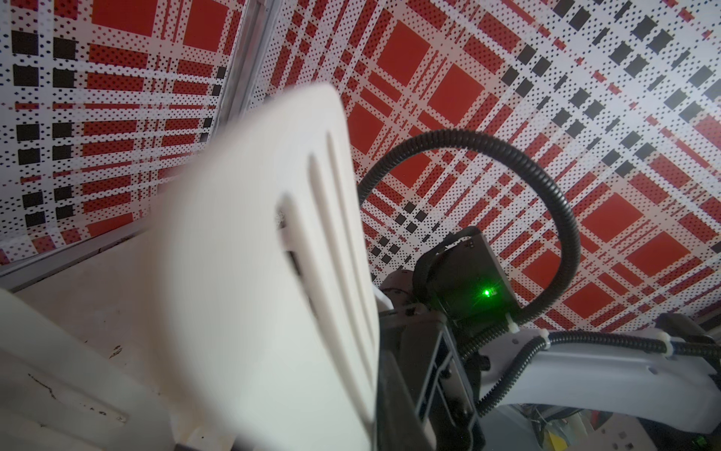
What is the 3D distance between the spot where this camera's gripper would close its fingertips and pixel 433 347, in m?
0.043

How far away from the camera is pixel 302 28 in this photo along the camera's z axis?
46.7 centimetres

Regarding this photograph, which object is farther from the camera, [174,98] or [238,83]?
[238,83]

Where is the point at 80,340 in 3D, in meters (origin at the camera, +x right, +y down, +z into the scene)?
(-0.367, 0.142, 0.325)

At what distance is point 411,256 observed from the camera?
0.600 meters

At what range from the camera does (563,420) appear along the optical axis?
72.6cm

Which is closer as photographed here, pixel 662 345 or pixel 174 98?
pixel 662 345

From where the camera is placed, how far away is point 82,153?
364mm

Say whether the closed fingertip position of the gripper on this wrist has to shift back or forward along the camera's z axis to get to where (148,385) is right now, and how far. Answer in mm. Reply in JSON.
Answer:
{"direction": "forward", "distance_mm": 237}

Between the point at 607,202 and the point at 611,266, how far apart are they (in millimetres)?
133

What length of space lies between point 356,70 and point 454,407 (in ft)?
1.638

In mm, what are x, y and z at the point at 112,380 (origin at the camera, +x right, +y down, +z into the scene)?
(-317, 185, 316)

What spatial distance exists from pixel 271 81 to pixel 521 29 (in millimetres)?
453

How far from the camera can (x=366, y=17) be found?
0.439 metres

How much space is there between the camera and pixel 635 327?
54.7 cm

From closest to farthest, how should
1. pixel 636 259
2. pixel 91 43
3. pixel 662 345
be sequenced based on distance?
pixel 662 345
pixel 91 43
pixel 636 259

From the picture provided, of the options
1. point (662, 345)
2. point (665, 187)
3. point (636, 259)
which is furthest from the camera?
point (636, 259)

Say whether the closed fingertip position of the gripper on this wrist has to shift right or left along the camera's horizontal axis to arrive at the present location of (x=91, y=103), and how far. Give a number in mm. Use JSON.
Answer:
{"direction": "left", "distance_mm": 364}

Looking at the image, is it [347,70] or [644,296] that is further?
[644,296]

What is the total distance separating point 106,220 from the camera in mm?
448

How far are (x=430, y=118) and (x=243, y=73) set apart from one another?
0.376 metres

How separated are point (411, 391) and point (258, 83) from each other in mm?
587

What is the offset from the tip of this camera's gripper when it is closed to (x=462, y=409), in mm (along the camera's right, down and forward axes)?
(49, 37, 34)

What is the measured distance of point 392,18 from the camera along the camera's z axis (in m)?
0.431

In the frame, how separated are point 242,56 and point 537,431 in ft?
3.554

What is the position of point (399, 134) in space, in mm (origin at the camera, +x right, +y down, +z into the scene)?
(66, -163, 503)

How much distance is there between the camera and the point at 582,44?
1.278ft
